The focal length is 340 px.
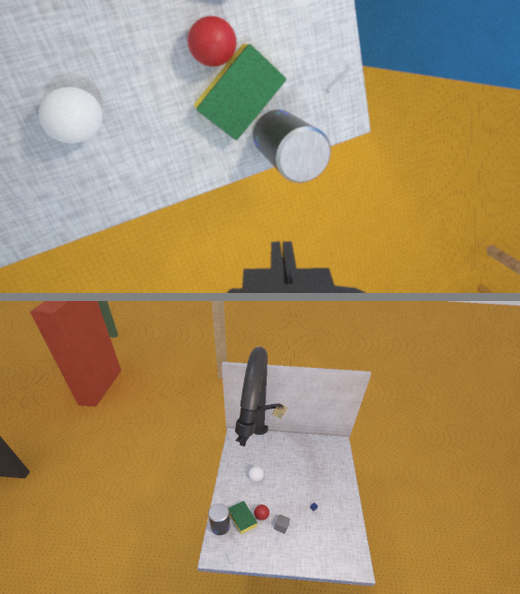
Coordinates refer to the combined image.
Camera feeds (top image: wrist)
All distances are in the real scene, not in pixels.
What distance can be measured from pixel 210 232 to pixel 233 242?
0.12 meters

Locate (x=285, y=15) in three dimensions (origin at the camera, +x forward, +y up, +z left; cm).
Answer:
(46.9, 18.1, -3.5)

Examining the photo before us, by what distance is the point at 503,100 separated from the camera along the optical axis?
1.66m

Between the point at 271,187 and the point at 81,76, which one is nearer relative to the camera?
the point at 81,76

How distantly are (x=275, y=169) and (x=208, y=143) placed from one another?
3.013ft

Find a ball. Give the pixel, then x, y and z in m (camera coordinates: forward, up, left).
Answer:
(212, 41), at (0.393, 0.122, 0.055)

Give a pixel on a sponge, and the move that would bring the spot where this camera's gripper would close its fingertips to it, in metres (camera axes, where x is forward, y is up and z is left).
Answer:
[240, 91], offset (0.295, 0.122, 0.036)

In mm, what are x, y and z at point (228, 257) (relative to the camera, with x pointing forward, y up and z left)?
(1457, -475, 134)

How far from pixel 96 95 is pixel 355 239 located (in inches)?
57.98

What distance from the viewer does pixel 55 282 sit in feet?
4.14

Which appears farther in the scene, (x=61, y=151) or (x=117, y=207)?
(x=117, y=207)

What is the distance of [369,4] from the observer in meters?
0.92

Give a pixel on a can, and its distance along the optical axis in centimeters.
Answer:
[292,146], 40.9 centimeters

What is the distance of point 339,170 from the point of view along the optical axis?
149.1 cm

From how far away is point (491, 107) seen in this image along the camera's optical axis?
1647 mm

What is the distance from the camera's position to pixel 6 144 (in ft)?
1.36

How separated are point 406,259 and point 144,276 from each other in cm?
131.2

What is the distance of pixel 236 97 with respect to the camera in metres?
0.45

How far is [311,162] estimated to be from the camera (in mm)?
424

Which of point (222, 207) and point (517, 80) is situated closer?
point (517, 80)
